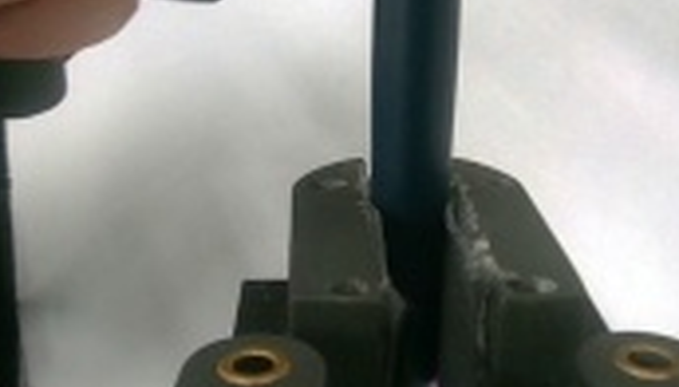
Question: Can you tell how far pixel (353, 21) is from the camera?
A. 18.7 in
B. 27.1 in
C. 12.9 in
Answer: C

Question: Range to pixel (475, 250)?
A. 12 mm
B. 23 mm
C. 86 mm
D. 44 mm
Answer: C

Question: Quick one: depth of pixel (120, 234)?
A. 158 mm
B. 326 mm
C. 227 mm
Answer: B

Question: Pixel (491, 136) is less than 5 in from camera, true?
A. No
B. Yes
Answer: A

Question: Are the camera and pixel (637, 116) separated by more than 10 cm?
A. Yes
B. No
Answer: A

